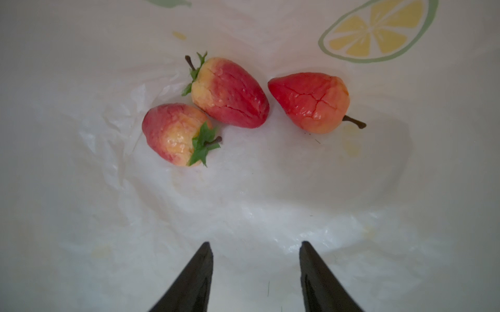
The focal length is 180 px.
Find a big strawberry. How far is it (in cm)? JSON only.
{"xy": [226, 91], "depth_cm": 14.4}
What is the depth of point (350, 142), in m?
0.177
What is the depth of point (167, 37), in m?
0.213
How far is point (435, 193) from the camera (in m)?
0.164
